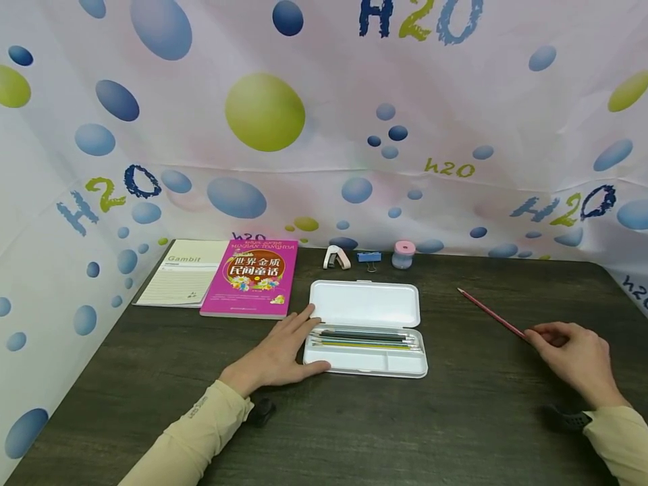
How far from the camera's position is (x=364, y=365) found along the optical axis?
520 mm

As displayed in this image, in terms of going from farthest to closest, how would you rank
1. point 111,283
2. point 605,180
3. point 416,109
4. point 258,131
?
1. point 111,283
2. point 605,180
3. point 258,131
4. point 416,109

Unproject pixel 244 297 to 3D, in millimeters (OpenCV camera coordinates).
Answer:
(-157, 119, 623)

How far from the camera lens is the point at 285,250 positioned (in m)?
0.731

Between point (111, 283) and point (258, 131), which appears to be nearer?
point (258, 131)

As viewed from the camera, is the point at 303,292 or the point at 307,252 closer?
the point at 303,292

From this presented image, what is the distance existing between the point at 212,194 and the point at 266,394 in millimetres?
423

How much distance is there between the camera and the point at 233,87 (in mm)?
457

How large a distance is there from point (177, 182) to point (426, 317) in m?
0.564

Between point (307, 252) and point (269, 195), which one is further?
point (307, 252)

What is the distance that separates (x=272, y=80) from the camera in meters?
0.450

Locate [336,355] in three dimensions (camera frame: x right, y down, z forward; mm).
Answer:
(20, 208, 532)

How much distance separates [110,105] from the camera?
50.0 cm

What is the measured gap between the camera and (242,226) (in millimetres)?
724

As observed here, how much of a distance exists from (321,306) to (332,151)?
1.016ft

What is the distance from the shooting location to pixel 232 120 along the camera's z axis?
498 millimetres

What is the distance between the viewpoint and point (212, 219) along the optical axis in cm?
71.0

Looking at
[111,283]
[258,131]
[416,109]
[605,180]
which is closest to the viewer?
[416,109]

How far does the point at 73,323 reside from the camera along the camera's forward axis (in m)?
0.546

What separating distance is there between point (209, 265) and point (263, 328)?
217 millimetres

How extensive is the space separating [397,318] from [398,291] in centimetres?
5.4

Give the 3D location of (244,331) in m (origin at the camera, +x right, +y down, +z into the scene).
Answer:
(-0.147, 0.180, 0.581)

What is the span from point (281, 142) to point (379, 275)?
1.214 ft
